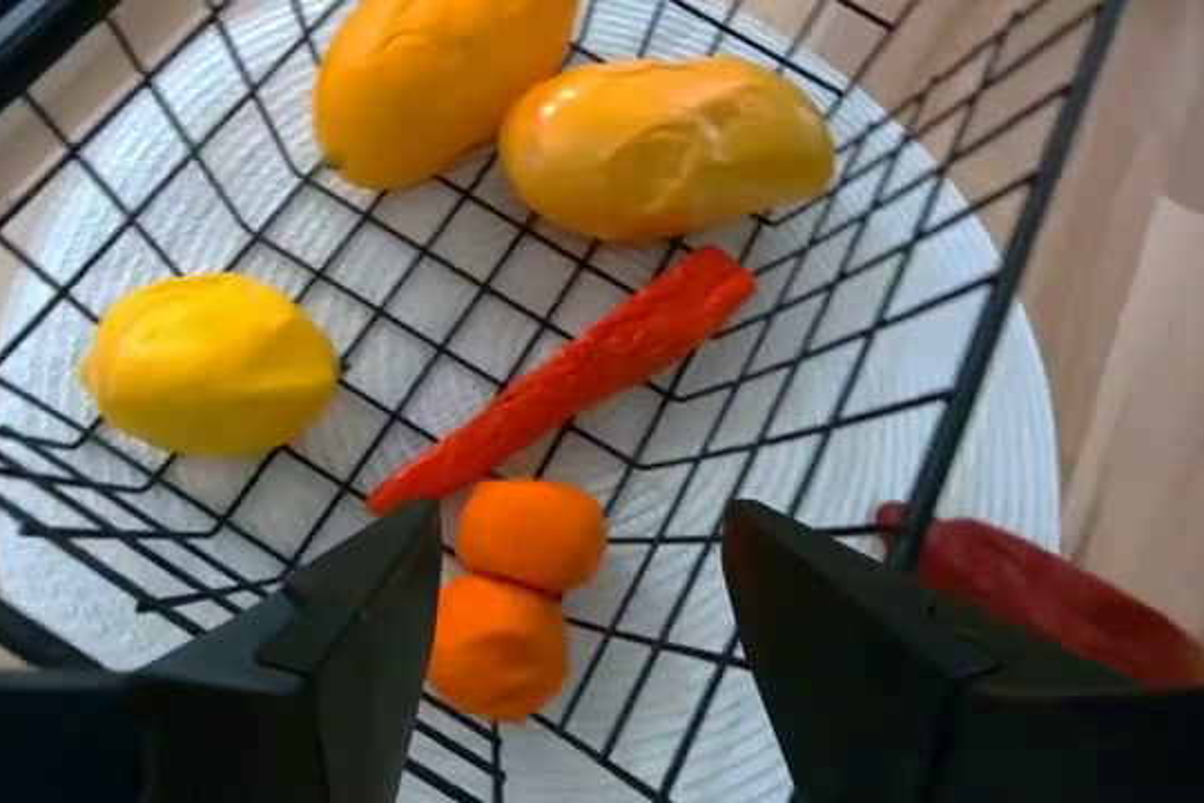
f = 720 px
- Which of the small round orange toy fruit near [533, 520] or the lemon near [210, 360] could be slid left, as the camera sees it, without getting any closer to the other?
A) the small round orange toy fruit
B) the lemon
- B)
- On the horizontal interval spanning the centers of the lemon near [210, 360] and the red pepper near [667, 320], which end, right or left, is the red pepper near [667, 320] at?
A) right
B) left
- A)
